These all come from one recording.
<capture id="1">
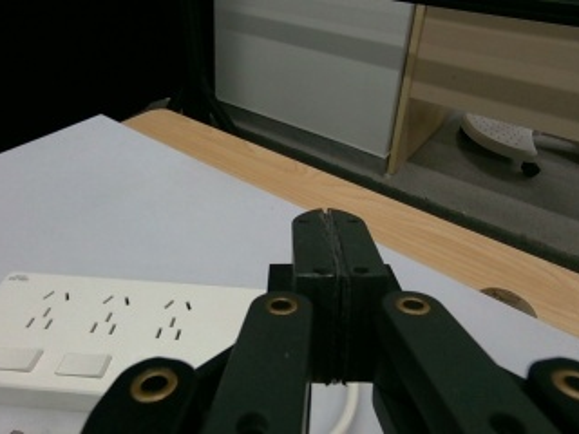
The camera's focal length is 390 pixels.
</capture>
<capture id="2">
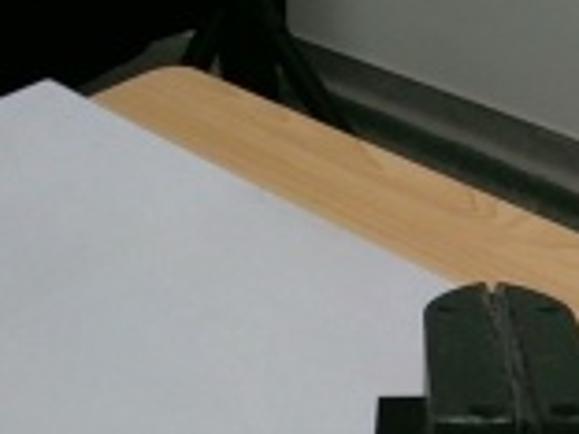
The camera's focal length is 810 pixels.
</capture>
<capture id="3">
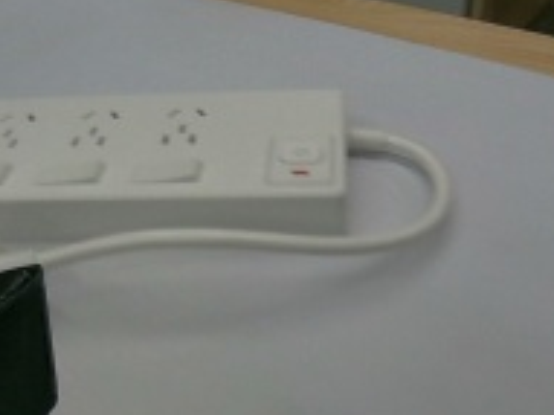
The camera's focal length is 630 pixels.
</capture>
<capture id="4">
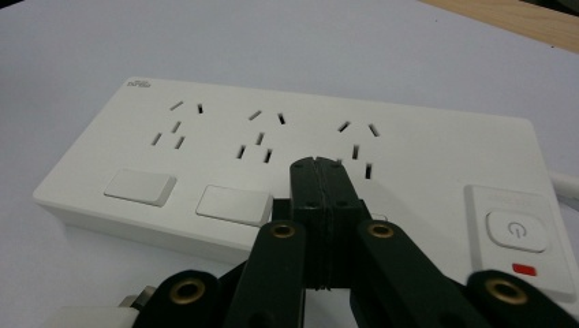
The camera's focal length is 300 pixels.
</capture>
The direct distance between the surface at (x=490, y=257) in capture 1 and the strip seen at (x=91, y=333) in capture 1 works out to thirty-four centimetres.
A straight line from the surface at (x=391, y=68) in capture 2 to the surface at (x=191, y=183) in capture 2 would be one hundred thirty-three centimetres long.
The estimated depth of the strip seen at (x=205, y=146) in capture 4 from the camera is fourteen centimetres.
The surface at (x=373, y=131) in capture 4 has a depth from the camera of fourteen centimetres.
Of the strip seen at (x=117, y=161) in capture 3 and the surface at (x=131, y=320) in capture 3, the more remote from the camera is the strip seen at (x=117, y=161) in capture 3.
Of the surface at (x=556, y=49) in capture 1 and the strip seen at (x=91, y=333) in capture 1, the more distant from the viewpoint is the surface at (x=556, y=49) in capture 1.
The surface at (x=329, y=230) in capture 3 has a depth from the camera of twenty-six centimetres.
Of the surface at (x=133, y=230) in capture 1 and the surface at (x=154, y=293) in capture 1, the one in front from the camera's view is the surface at (x=154, y=293) in capture 1.
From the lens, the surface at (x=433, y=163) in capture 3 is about twenty-nine centimetres away.
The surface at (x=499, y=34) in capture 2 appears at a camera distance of one hundred fifty centimetres.
